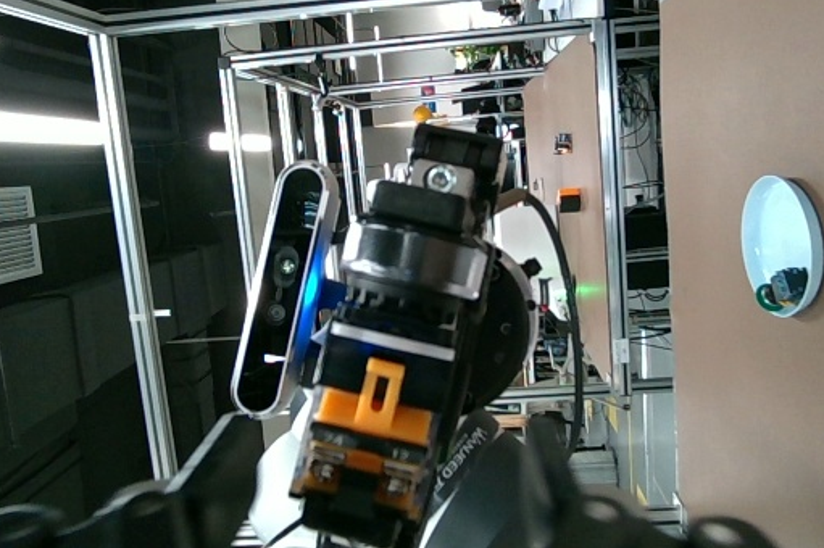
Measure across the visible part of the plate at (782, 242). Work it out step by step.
Physical size ~ 17.8 cm
Opposite edges: (782, 178), (782, 316)
Size in the image = 316 - 178 = 138 px
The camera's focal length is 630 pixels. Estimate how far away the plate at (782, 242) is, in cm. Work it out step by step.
Distance = focal length * physical size / size in the image = 630 * 17.8 / 138 = 81.3 cm
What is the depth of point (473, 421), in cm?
35.6
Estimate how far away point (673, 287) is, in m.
1.327
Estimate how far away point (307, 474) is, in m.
0.236
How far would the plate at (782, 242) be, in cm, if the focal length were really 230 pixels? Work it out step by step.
Distance = focal length * physical size / size in the image = 230 * 17.8 / 138 = 29.7 cm
